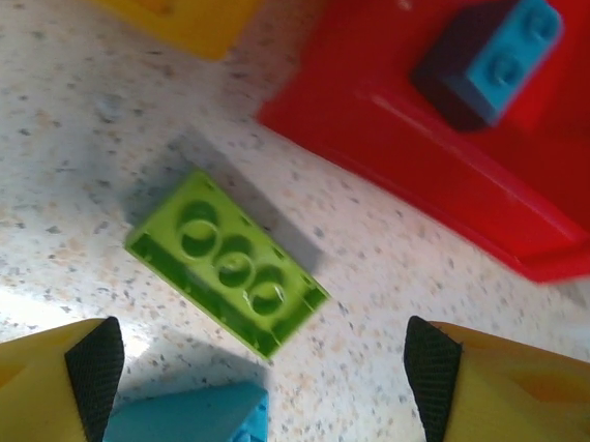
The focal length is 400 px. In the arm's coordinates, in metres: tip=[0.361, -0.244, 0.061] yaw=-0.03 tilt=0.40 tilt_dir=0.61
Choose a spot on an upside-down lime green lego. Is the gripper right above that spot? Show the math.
Upside-down lime green lego: pixel (229, 261)
Spot straight below the gripper: (225, 273)
Error right in the picture ≈ 0.002 m
Error up in the picture ≈ 0.003 m
Picture right, in the arm's axes = (cos(yaw), sin(yaw)) = (cos(-0.03), sin(-0.03)) = (1.000, -0.030)
Picture up, in the arm's axes = (-sin(yaw), cos(yaw)) = (0.030, 1.000)
Move = error right × picture right + error up × picture up = 0.002 × (1.000, -0.030) + 0.003 × (0.030, 1.000) = (0.002, 0.003) m
Goal = tip + move = (0.361, -0.244) + (0.002, 0.003) = (0.363, -0.241) m
Distance to move = √(0.002² + 0.003²) = 0.004 m
Lined up (within 0.02 m)? 0.004 < 0.02, so yes
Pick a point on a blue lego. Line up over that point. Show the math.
Blue lego: pixel (190, 417)
Spot straight below the gripper: (225, 273)
Error right in the picture ≈ -0.013 m
Error up in the picture ≈ -0.050 m
Picture right, in the arm's axes = (cos(yaw), sin(yaw)) = (cos(-0.03), sin(-0.03)) = (1.000, -0.030)
Picture up, in the arm's axes = (-sin(yaw), cos(yaw)) = (0.030, 1.000)
Move = error right × picture right + error up × picture up = -0.013 × (1.000, -0.030) + (-0.050) × (0.030, 1.000) = (-0.014, -0.050) m
Goal = tip + move = (0.361, -0.244) + (-0.014, -0.050) = (0.347, -0.294) m
Distance to move = √((-0.014)² + (-0.050)²) = 0.052 m
Lined up before moving (within 0.02 m)? 0.052 ≥ 0.02, so no
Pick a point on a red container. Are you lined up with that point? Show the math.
Red container: pixel (424, 152)
Spot straight below the gripper: (225, 273)
Error right in the picture ≈ 0.047 m
Error up in the picture ≈ 0.040 m
Picture right, in the arm's axes = (cos(yaw), sin(yaw)) = (cos(-0.03), sin(-0.03)) = (1.000, -0.030)
Picture up, in the arm's axes = (-sin(yaw), cos(yaw)) = (0.030, 1.000)
Move = error right × picture right + error up × picture up = 0.047 × (1.000, -0.030) + 0.040 × (0.030, 1.000) = (0.048, 0.039) m
Goal = tip + move = (0.361, -0.244) + (0.048, 0.039) = (0.409, -0.205) m
Distance to move = √(0.048² + 0.039²) = 0.062 m
Lined up (within 0.02 m)? 0.062 ≥ 0.02, so no
